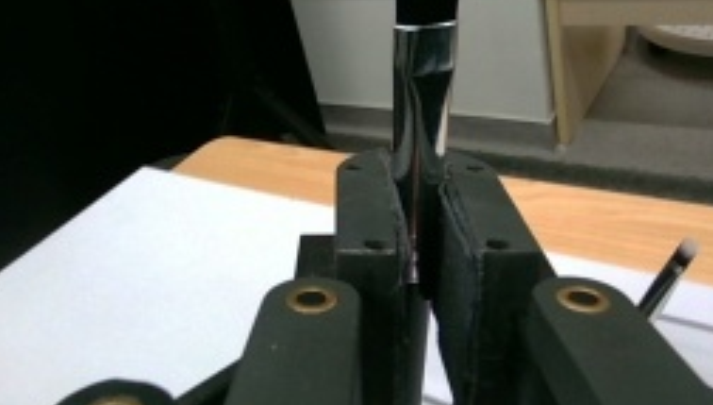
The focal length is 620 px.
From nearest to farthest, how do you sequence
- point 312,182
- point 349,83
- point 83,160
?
point 312,182, point 83,160, point 349,83

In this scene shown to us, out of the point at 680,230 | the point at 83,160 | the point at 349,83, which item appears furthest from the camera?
the point at 349,83

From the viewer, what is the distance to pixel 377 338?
8.2cm

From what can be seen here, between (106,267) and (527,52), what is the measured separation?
3.870 ft

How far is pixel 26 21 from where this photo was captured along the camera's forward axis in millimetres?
1249

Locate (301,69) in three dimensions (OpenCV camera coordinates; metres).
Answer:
(-0.147, -0.357, 1.628)

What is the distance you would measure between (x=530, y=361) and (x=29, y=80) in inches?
55.89

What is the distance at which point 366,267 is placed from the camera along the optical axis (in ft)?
0.26

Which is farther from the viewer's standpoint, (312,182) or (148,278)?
(312,182)

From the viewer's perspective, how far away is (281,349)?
0.06 m

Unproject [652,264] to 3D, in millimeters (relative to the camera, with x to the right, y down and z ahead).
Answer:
(183, 38, 382)

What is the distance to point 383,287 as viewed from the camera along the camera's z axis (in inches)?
3.16

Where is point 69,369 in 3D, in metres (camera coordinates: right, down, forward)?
(-0.187, 0.109, 0.407)

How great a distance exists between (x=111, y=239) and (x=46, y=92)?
946mm

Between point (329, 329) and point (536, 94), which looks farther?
point (536, 94)

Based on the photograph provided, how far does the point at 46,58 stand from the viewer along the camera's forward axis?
129.6 cm

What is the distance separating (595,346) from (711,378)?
0.920ft

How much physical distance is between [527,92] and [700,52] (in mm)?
521

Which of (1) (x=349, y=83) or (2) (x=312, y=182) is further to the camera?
(1) (x=349, y=83)

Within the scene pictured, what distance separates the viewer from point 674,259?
0.635ft

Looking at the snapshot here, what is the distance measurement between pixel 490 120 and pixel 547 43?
0.26 m

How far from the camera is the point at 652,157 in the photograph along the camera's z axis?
1426mm

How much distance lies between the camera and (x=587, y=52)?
5.088ft
